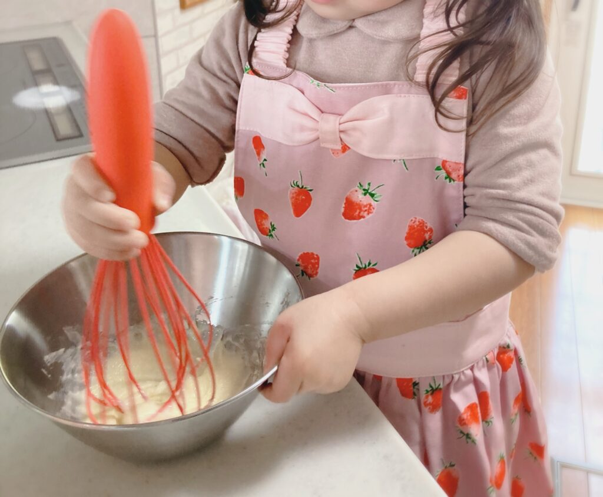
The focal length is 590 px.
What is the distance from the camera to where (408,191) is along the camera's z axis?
589 millimetres

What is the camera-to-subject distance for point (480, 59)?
20.5 inches

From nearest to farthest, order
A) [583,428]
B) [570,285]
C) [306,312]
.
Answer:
1. [306,312]
2. [583,428]
3. [570,285]

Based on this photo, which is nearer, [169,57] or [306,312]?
[306,312]

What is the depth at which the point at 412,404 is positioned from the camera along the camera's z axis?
67cm

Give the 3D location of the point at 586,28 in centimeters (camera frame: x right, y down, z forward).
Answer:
(87, -67, 181)

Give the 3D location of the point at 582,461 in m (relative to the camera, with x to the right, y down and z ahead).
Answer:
(0.57, 0.44, 1.21)

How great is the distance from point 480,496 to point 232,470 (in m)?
0.38

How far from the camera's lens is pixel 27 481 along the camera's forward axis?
45cm

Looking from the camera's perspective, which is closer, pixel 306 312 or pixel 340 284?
pixel 306 312

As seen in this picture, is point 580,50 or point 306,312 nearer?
point 306,312

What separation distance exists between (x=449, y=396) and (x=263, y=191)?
1.02 ft

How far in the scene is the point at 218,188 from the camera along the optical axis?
150cm

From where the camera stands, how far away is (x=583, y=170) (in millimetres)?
2041

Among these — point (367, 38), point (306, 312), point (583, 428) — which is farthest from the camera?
point (583, 428)

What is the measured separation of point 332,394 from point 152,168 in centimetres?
25

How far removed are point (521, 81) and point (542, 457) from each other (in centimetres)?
56

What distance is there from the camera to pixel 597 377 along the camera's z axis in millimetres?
1391

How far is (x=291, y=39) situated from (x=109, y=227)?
308 mm

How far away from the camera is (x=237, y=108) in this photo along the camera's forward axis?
26.3 inches

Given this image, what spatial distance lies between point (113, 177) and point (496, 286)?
0.34 metres

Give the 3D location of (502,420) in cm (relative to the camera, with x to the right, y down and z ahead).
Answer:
(25, 21, 74)

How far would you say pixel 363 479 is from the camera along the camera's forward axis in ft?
1.47
